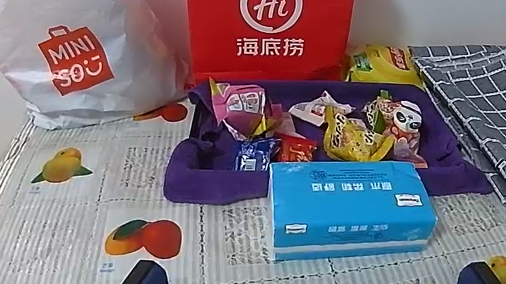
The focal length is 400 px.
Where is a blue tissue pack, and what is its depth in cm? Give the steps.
Pixel: (328, 208)
Opposite edges: (272, 212), (431, 204)
Apparent span = sqrt((431 - 272)^2 + (212 - 204)^2) = 159 px
Real span ≈ 15.2 cm
Distance = focal length * real span / apparent span = 400 * 15.2 / 159 = 38.2 cm
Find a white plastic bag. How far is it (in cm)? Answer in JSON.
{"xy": [65, 19], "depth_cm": 41.4}
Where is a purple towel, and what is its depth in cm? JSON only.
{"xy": [201, 176], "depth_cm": 42.0}
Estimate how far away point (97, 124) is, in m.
0.532
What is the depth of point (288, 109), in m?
0.592
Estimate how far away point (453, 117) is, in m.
0.578
